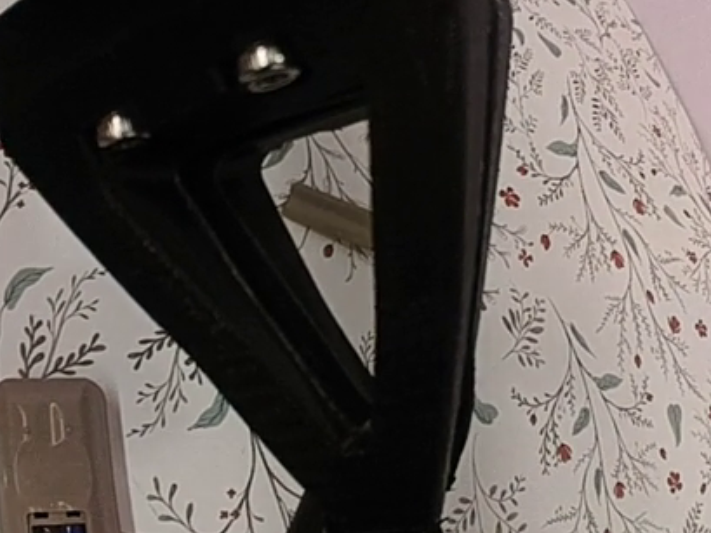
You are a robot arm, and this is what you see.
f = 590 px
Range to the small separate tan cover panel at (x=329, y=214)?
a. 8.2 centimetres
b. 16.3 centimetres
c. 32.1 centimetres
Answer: c
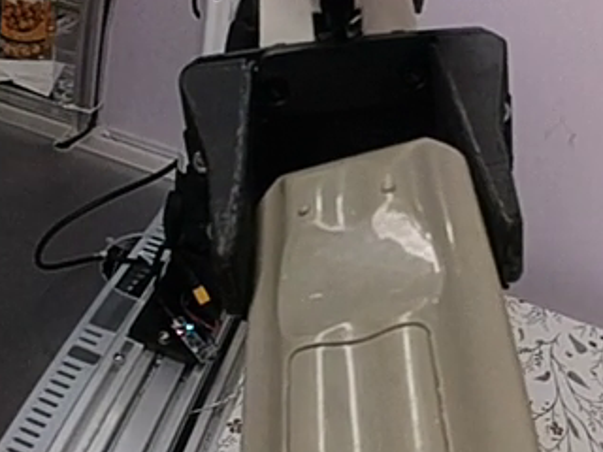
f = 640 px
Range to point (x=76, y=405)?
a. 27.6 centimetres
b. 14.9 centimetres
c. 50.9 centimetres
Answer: c
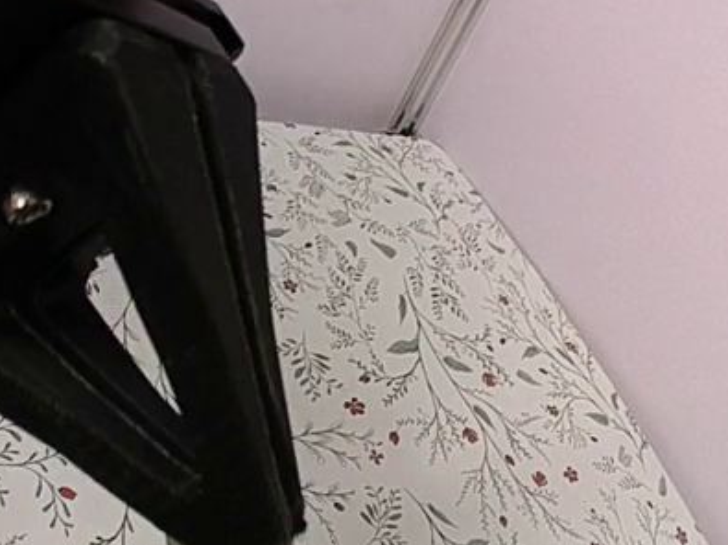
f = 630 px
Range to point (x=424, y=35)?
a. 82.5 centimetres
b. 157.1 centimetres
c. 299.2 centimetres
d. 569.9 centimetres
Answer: a
